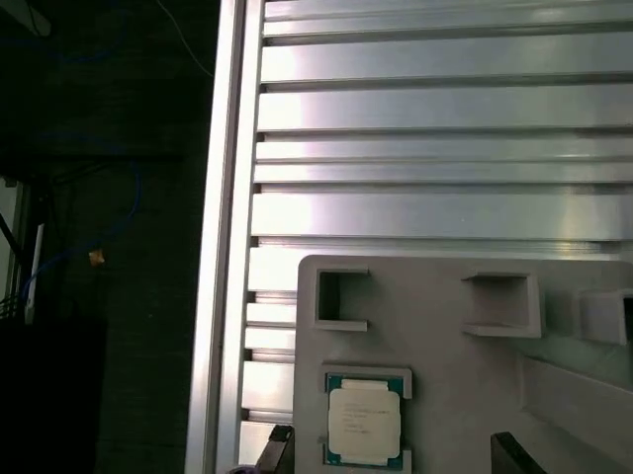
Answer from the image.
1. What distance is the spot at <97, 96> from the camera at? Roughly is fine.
The camera is 1283 mm from the spot at <97, 96>.
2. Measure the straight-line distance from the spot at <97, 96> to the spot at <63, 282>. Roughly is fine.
Roughly 619 mm.
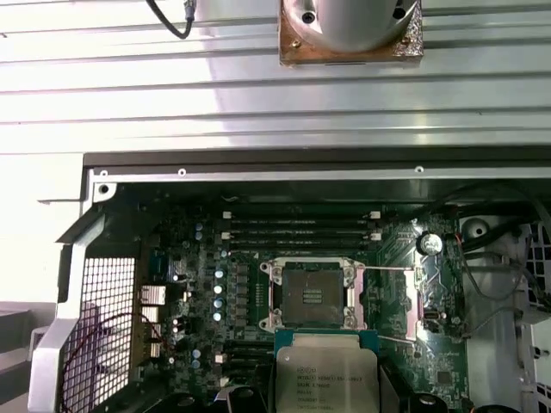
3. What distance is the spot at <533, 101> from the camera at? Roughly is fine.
The camera is 353 mm from the spot at <533, 101>.
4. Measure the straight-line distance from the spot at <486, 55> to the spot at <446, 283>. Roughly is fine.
Roughly 249 mm.
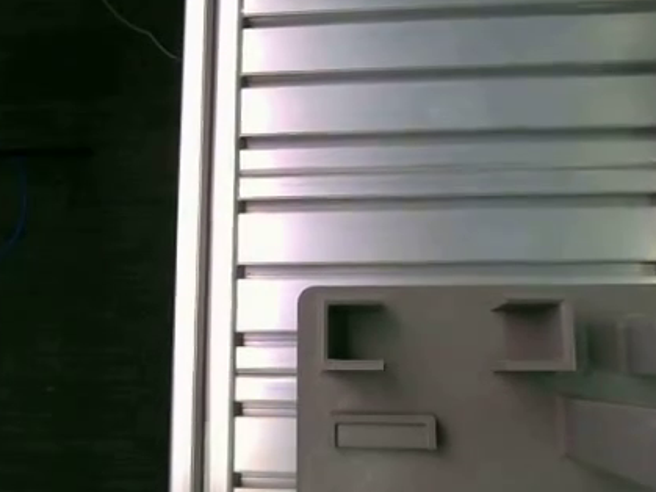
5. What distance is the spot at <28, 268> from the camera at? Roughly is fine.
The camera is 1281 mm from the spot at <28, 268>.
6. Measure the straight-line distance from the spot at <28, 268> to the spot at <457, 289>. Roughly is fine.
Roughly 1166 mm.
